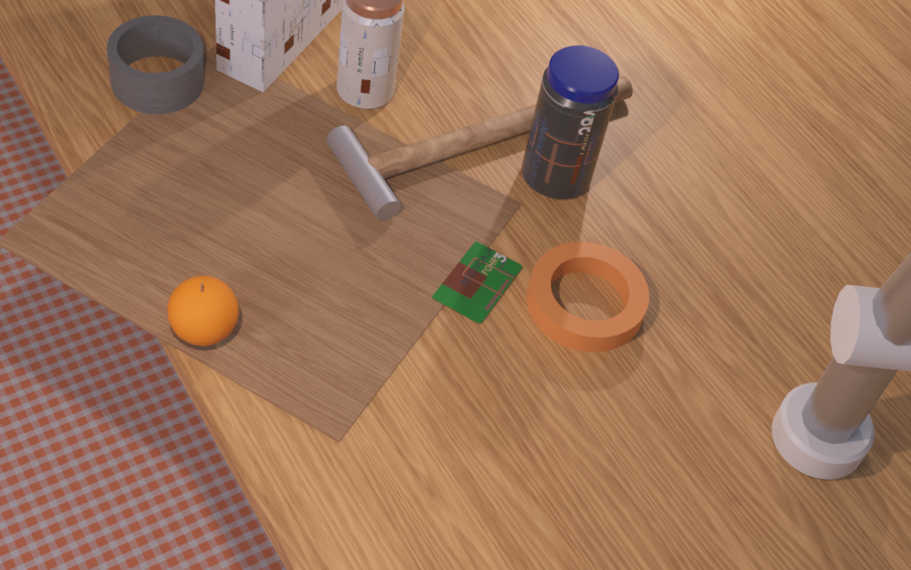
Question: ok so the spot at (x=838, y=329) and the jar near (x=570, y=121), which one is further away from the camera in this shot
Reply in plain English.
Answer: As for the spot at (x=838, y=329) and the jar near (x=570, y=121), the farther away is the jar near (x=570, y=121).

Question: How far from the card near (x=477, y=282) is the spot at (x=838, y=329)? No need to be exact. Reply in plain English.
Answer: The card near (x=477, y=282) lies at a distance from the spot at (x=838, y=329) of about 1 ft.

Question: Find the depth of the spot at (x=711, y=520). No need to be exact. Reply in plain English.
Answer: The camera sees the spot at (x=711, y=520) at a depth of 4 ft.

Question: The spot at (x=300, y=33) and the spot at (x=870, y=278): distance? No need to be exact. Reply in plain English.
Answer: Going straight from the spot at (x=300, y=33) to the spot at (x=870, y=278) covers 2 ft.

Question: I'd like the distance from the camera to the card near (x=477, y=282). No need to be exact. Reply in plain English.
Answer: The card near (x=477, y=282) has a depth from the camera of 4 ft.

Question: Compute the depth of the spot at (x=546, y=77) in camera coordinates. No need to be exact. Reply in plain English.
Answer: The range from the camera to the spot at (x=546, y=77) is 4 ft.

